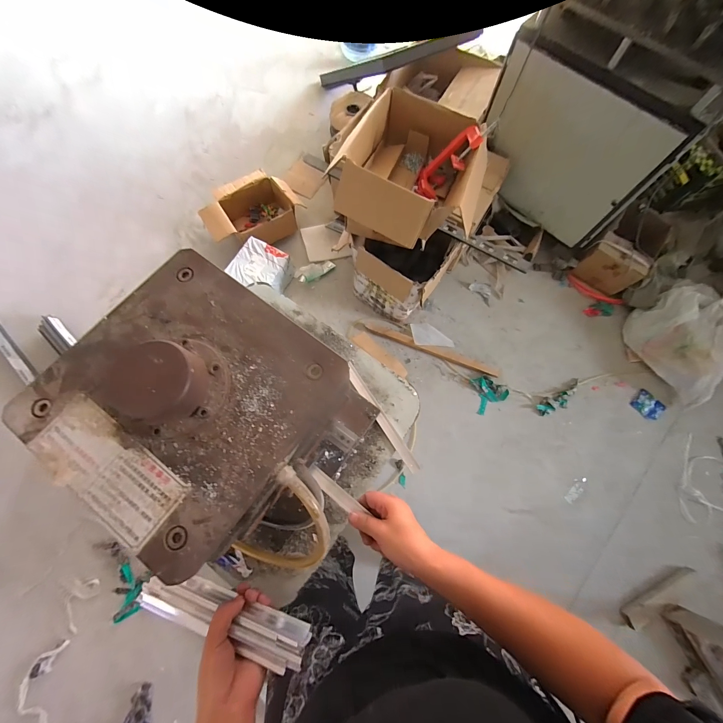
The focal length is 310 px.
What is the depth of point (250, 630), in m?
0.374
